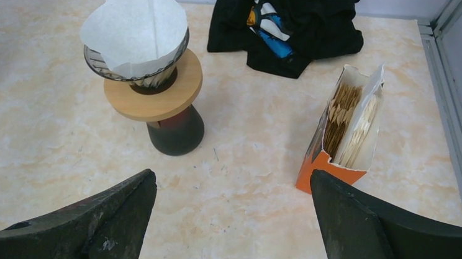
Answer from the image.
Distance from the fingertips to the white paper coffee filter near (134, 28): 24.0 cm.
